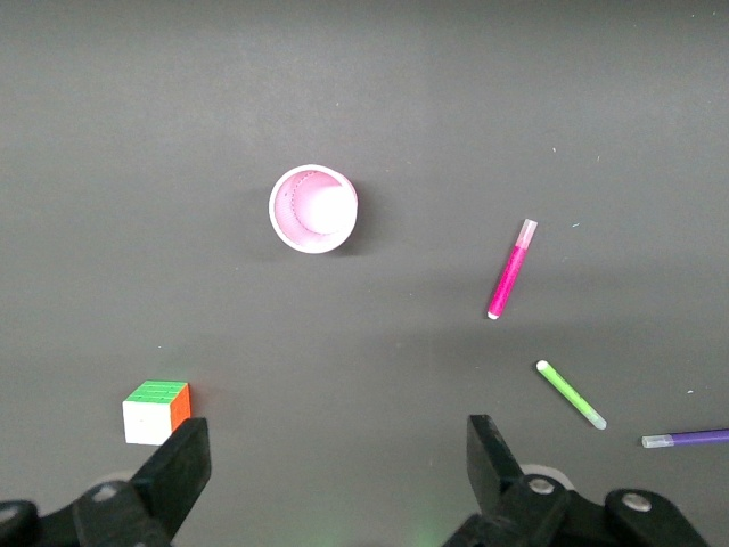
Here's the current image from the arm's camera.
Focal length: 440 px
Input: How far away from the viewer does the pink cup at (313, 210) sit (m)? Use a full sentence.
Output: From the lens, the pink cup at (313, 210) is about 0.541 m away.
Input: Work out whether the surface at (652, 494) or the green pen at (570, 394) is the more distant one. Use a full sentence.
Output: Of the pair the surface at (652, 494) and the green pen at (570, 394), the one farther out is the green pen at (570, 394).
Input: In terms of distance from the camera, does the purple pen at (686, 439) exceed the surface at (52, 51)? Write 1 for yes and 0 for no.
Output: 1
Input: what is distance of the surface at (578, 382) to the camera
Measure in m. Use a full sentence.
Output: From the lens, the surface at (578, 382) is about 0.592 m away.
